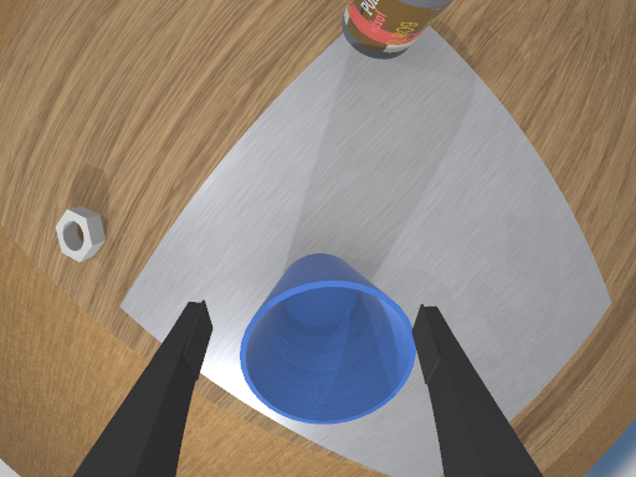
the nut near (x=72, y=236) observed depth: 21 cm
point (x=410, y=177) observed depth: 22 cm
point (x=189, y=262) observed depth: 22 cm
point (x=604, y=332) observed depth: 27 cm
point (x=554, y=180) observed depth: 22 cm
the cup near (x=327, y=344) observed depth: 22 cm
